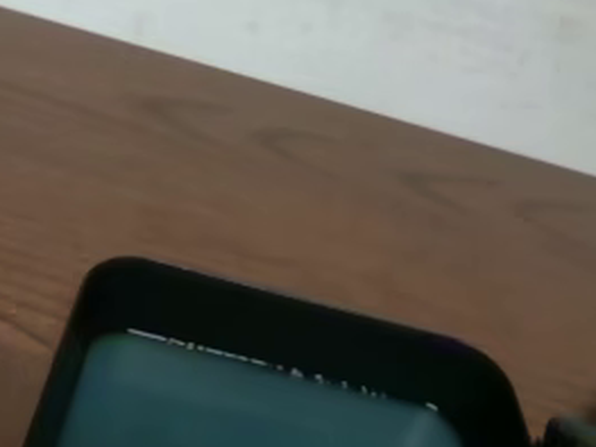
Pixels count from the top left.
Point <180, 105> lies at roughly 50.9 cm from the camera.
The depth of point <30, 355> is 29.6 cm.
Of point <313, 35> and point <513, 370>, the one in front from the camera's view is point <513, 370>.
